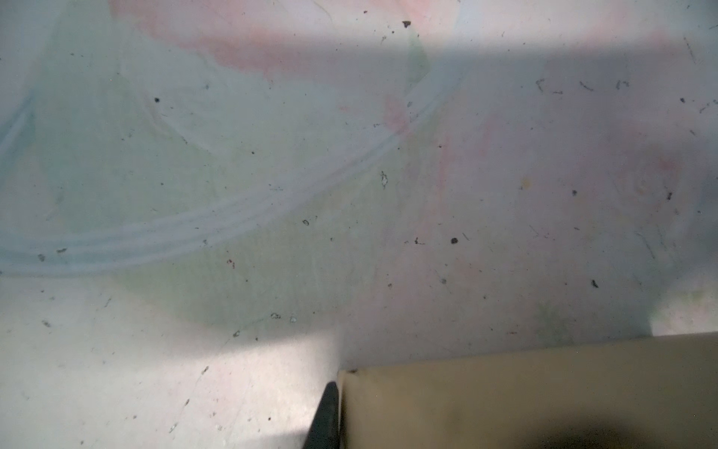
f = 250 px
Depth to the surface at (616, 292), please.

around 159 mm

Depth to the surface at (613, 123), please.

around 156 mm

Depth to the surface at (608, 329), please.

around 158 mm

